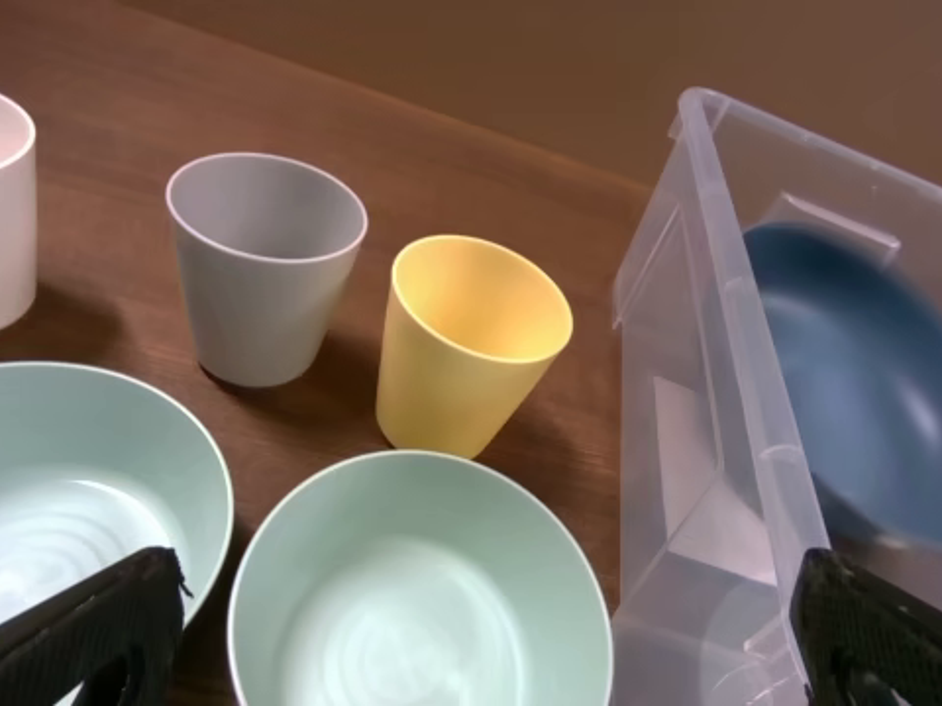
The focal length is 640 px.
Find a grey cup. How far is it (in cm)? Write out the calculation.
Location: (269, 222)
Edges: (266, 155), (266, 385)
Size in pixels = 385 - 155 = 230 px
Real size ≈ 10.2 cm
Depth = focal length · real size / size in pixels = 640 · 10.2 / 230 = 28.4 cm
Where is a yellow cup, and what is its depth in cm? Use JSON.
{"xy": [479, 320], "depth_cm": 30.2}
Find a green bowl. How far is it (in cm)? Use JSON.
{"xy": [418, 601], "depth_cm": 24.3}
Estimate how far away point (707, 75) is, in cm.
54.6
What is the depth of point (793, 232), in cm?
39.5
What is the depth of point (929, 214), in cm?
41.4
